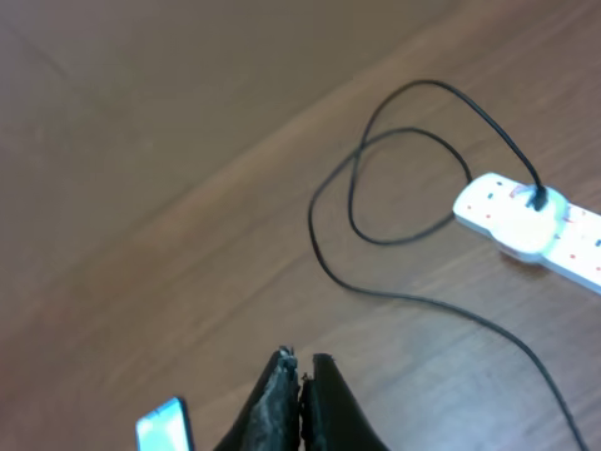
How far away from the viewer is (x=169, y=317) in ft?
1.987

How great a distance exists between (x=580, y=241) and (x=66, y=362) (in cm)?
73.4

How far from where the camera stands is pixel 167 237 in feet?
2.291

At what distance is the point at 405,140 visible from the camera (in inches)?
22.01

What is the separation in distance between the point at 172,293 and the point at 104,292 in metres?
0.163

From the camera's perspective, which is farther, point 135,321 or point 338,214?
point 135,321

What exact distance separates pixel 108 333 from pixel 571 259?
639mm

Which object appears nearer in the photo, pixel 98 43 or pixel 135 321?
pixel 98 43

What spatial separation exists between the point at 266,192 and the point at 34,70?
348 millimetres

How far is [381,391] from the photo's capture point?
41.7 centimetres

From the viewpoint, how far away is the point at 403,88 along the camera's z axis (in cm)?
60.9

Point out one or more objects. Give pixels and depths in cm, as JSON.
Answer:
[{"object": "white adapter", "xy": [529, 219], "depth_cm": 37.0}]

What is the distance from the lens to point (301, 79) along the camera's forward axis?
662 mm

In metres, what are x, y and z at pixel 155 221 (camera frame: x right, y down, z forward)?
(-0.259, -0.008, 0.736)

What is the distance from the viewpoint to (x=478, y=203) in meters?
0.437

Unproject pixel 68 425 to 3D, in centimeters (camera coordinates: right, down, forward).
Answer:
(-33.8, 29.1, 59.5)

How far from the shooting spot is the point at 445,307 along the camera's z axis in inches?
16.75

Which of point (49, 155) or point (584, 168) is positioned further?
point (49, 155)
